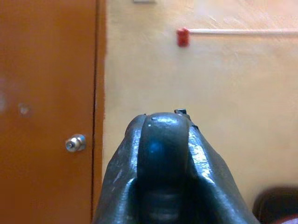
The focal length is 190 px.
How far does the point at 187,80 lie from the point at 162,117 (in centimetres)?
57.1

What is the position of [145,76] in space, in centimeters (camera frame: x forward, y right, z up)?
(63.1, -1.5, 11.1)

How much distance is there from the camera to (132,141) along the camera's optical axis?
0.072 m

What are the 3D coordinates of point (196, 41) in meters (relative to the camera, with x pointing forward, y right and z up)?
(0.607, 0.148, 0.215)

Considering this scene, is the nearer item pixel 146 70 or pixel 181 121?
pixel 181 121

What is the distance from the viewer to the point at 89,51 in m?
0.628

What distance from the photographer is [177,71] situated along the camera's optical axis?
0.618 m

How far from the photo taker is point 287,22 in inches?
23.36

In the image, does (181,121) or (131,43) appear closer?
(181,121)

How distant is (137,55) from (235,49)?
0.312 metres

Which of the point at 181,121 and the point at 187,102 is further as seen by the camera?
the point at 187,102

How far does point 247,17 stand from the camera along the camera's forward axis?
599 mm

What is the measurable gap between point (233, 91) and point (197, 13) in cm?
27.4

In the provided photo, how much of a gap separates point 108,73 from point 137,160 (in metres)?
0.616

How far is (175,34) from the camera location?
2.001 ft

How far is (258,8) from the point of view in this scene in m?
0.597

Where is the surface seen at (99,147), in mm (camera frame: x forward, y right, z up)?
(667, -179, -134)

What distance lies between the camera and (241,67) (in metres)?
0.604

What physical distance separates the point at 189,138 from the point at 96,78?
61.2cm

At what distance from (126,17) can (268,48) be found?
1.524 ft

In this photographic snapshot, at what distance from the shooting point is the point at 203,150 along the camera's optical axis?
0.218 feet
